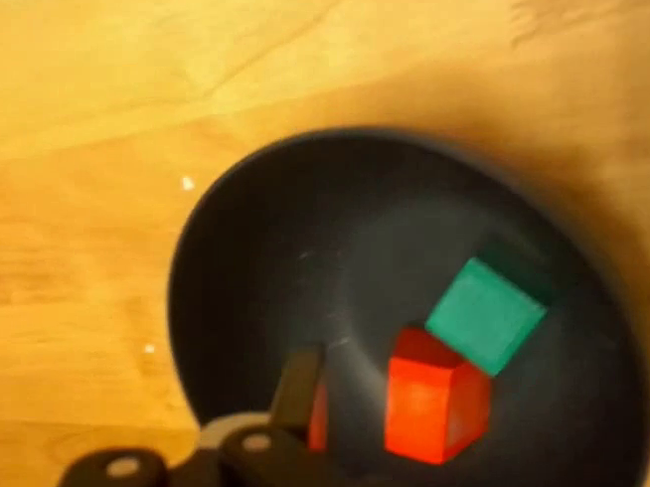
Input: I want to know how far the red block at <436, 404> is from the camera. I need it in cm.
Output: ~26.7 cm
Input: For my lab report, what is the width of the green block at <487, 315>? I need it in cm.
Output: ~3.3 cm
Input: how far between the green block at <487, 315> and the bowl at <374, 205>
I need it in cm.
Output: ~6.1 cm
